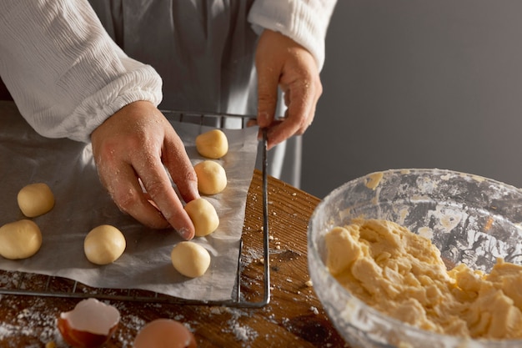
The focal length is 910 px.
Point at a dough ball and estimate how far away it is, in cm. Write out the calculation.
Pixel: (104, 244)
Endpoints: (85, 254), (122, 235)
Apparent span = √((122 − 85)² + (254 − 235)²) = 42 px
Actual span ≈ 3.8 cm
Distance = focal length × actual span / apparent span = 910 × 3.8 / 42 = 82.3 cm
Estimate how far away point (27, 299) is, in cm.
79.4
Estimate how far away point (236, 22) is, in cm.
109.8
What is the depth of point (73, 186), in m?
0.93
